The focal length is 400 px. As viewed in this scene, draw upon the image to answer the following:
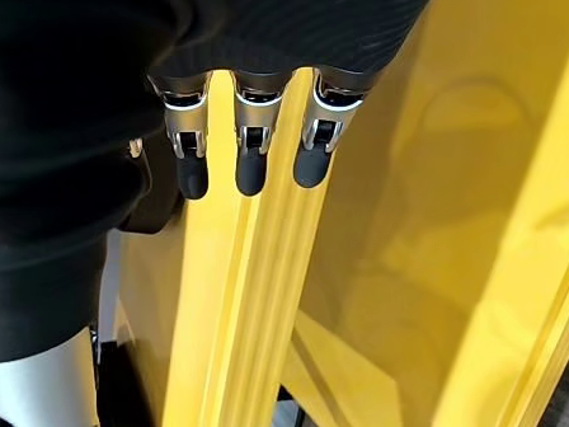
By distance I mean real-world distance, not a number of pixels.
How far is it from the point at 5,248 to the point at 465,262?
51.2 centimetres

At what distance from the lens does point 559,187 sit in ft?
1.41

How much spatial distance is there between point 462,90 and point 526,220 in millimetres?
170

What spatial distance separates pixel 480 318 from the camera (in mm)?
477

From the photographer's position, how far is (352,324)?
0.64 meters

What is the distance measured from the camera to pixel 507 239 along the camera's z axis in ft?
1.52

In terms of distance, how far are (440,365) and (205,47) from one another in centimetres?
52.7

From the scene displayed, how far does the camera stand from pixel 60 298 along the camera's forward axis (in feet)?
0.20

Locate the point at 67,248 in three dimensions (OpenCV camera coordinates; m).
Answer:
(-0.033, 0.005, 0.057)

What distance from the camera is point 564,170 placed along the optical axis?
1.407ft

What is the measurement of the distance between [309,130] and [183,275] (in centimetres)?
20.5

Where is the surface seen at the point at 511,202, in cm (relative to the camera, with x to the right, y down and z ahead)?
(23.6, -0.9, 46.4)

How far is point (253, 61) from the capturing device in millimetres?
86

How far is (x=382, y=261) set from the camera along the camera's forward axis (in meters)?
0.60

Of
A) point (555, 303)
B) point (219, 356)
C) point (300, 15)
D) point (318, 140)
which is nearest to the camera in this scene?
point (300, 15)

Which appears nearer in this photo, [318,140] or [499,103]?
[318,140]

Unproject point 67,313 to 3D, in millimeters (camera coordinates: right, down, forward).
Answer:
(-38, 17, 64)

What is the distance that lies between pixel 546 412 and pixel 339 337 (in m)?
0.28

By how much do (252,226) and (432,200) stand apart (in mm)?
373

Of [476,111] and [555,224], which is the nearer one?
[555,224]

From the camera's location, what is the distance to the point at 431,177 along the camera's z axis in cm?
54.3

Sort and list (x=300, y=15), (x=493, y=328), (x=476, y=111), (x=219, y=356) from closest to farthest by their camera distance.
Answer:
(x=300, y=15)
(x=219, y=356)
(x=493, y=328)
(x=476, y=111)

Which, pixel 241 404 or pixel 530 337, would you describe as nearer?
pixel 241 404
